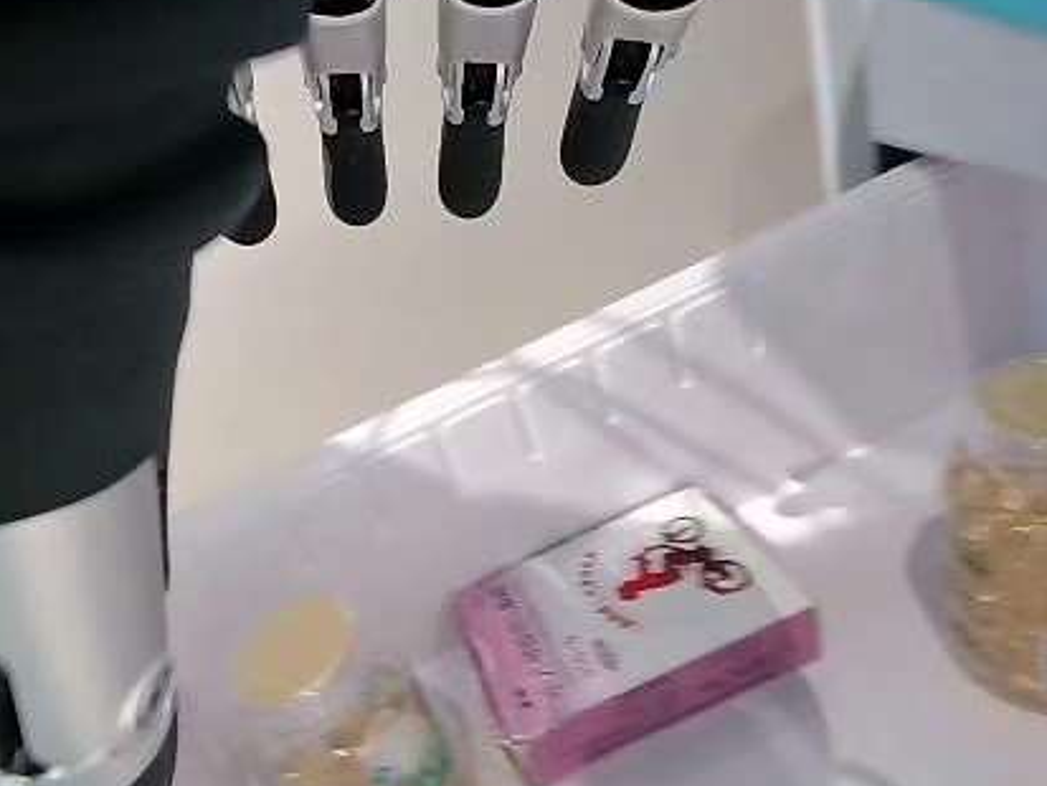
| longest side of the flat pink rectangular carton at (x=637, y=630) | 4 inches. |
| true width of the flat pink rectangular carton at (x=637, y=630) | 3 inches. |
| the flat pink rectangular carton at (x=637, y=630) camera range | 10 inches. |
